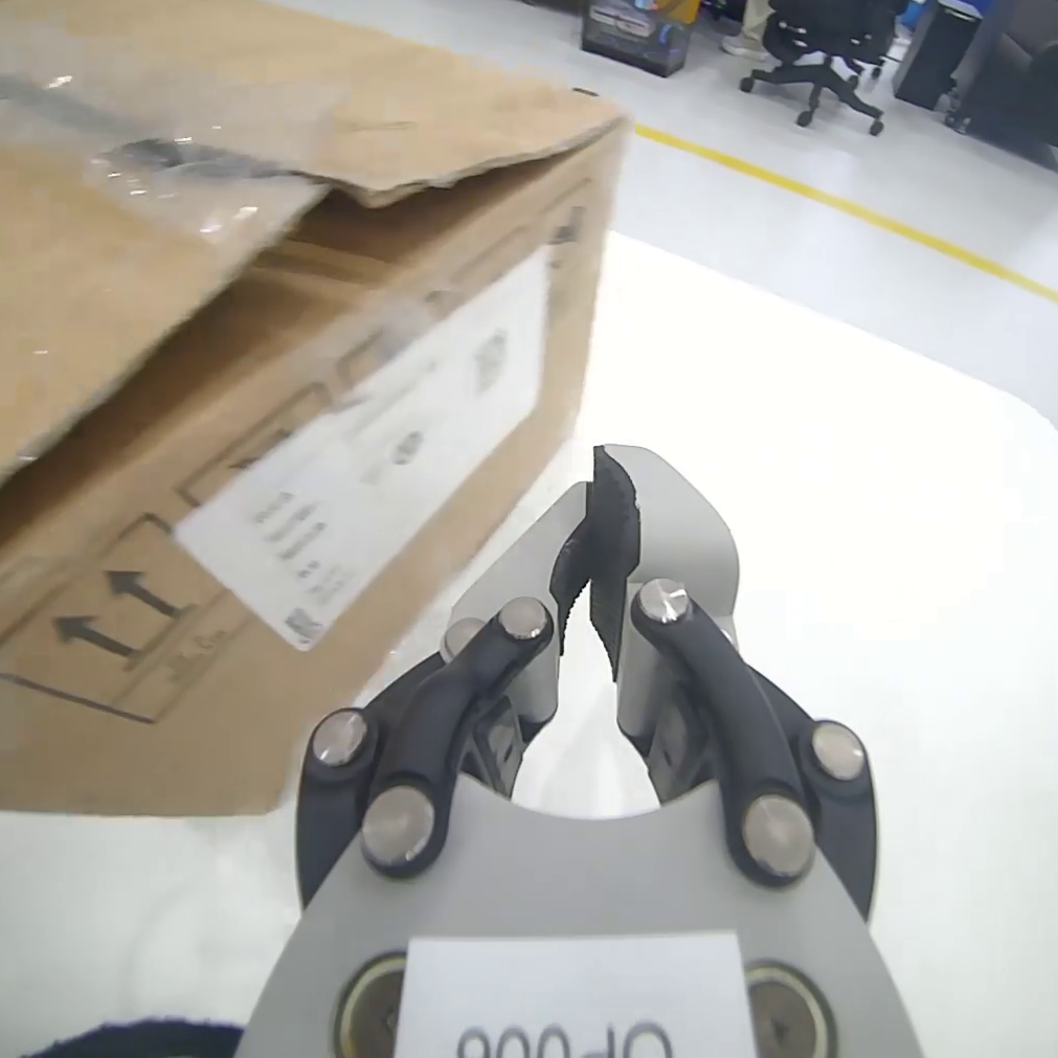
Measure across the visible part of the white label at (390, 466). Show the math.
True span ≈ 12.8 cm
Endpoints: (235, 593), (544, 342)
Span in the image = √((544 − 235)² + (593 − 342)²) = 398 px
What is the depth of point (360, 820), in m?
0.06
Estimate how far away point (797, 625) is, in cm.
25.3
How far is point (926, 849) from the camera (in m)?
0.20
